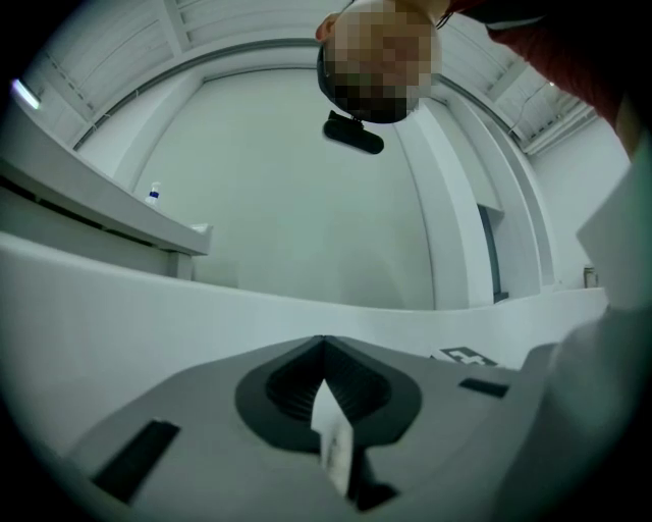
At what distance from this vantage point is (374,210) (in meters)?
0.61

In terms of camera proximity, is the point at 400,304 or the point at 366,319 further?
the point at 400,304

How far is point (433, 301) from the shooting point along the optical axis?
1.886ft

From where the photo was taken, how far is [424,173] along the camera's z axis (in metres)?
0.65

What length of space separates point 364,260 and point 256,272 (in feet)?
1.25

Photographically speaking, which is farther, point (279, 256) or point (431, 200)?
point (431, 200)

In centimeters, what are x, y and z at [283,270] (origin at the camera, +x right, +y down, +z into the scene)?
(-14.1, 3.0, 50.0)

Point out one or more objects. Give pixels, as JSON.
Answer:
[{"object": "small blue-capped bottle", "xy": [152, 193]}, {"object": "grey ledge", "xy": [101, 219]}]

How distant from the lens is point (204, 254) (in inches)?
12.42

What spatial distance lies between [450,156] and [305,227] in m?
0.85

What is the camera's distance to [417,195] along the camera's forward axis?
67.5cm

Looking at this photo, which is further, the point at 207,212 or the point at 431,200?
the point at 431,200

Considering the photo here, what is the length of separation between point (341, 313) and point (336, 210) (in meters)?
0.41

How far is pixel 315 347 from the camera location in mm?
94

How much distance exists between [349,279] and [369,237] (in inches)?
7.29

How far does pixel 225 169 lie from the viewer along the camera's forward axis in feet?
1.77

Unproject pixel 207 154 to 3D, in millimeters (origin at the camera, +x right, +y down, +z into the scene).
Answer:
(-573, -517, 541)

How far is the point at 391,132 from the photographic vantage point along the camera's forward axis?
76.6cm
